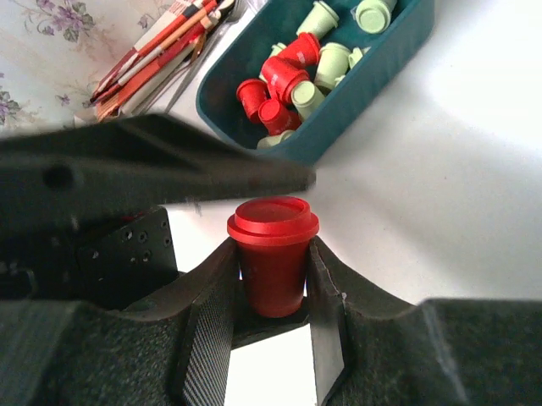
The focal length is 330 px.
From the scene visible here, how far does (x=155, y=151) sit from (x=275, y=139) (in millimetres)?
212

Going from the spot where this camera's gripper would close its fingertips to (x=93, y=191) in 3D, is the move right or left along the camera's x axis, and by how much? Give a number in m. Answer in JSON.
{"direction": "left", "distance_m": 0.052}

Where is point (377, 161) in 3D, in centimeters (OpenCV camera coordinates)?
(9.4, -3.9, 30.0)

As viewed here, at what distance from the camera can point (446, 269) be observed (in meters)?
0.241

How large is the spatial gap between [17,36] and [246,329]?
0.678 meters

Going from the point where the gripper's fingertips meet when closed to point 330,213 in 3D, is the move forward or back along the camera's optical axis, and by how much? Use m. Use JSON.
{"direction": "forward", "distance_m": 0.155}

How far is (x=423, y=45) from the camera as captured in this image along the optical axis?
321mm

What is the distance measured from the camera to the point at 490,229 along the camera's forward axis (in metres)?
0.236

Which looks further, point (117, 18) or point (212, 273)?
point (117, 18)

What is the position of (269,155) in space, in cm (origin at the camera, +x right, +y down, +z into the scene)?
(-0.3, -4.2, 28.2)

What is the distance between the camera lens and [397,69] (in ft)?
1.037

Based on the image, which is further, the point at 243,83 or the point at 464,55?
the point at 243,83

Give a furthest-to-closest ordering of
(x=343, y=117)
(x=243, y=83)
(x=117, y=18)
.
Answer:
(x=117, y=18), (x=243, y=83), (x=343, y=117)

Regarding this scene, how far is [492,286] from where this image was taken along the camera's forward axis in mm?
223

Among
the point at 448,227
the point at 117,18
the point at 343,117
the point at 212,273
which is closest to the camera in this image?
the point at 212,273

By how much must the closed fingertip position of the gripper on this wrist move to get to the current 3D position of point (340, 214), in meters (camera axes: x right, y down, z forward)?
(0.066, -0.010, 0.149)

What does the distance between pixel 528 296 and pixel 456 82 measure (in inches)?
7.27

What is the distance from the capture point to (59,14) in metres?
0.562

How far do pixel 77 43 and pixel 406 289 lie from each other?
67.8 centimetres

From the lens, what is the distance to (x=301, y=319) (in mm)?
137

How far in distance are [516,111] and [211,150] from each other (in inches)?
10.00

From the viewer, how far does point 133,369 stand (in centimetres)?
4.7

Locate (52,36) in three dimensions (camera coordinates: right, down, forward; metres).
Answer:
(-0.386, -0.294, 0.574)

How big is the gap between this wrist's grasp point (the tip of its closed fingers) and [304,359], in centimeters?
16.1

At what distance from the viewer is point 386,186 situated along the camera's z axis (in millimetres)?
287

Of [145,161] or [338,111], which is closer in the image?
[145,161]

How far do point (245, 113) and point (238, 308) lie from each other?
0.310 meters
